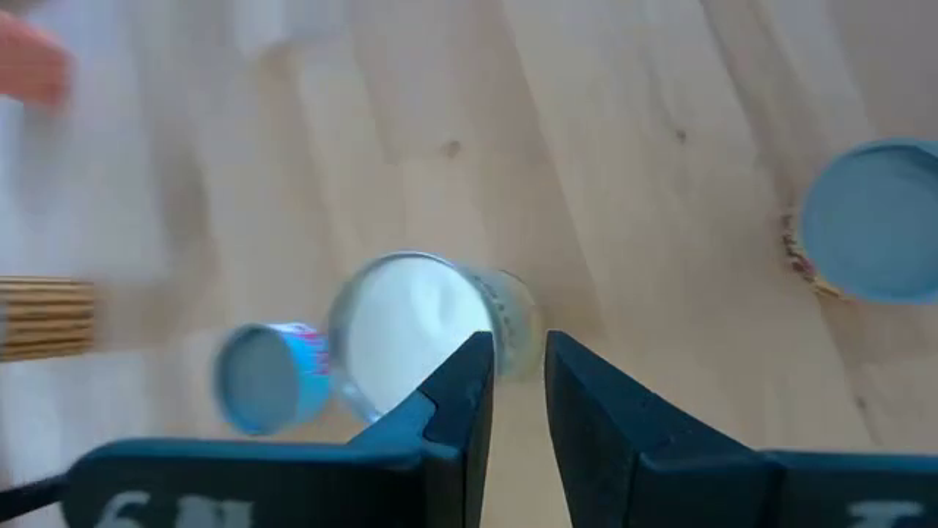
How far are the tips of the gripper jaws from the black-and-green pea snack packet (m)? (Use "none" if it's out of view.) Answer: none
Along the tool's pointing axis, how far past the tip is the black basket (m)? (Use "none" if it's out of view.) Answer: none
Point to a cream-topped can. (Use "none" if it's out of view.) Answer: column 418, row 317
